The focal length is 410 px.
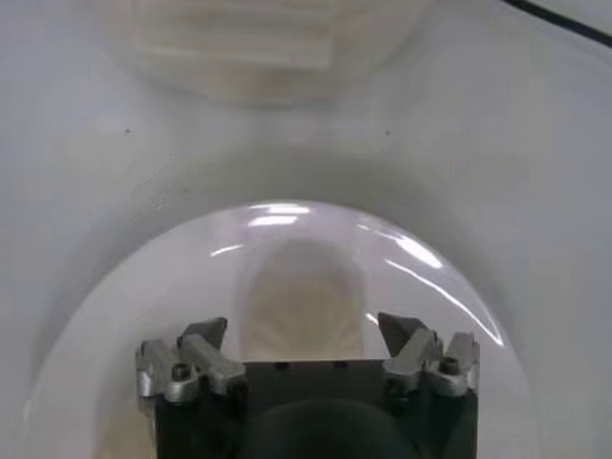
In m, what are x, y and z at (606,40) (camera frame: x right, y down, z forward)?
(0.250, -0.157, 0.349)

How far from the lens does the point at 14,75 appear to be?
28.6 cm

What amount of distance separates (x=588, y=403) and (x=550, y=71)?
0.851 ft

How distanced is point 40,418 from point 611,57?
49.8cm

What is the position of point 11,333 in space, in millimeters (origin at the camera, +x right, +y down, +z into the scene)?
(-192, 68, 259)

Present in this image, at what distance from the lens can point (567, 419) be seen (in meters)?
0.297

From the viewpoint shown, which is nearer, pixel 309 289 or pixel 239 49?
pixel 309 289

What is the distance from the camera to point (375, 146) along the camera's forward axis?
0.312 m

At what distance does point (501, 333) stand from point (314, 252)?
0.136 m

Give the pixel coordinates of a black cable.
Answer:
(602, 38)

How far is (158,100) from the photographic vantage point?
296 millimetres

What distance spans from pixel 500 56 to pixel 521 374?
0.246 m

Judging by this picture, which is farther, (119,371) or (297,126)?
(297,126)

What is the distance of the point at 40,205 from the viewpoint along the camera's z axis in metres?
0.274

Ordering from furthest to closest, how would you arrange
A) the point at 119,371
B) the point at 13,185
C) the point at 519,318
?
the point at 519,318 > the point at 13,185 > the point at 119,371

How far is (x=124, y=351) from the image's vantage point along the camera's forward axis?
0.822 feet

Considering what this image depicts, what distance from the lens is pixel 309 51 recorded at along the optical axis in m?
0.317

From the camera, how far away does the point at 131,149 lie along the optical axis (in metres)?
0.288
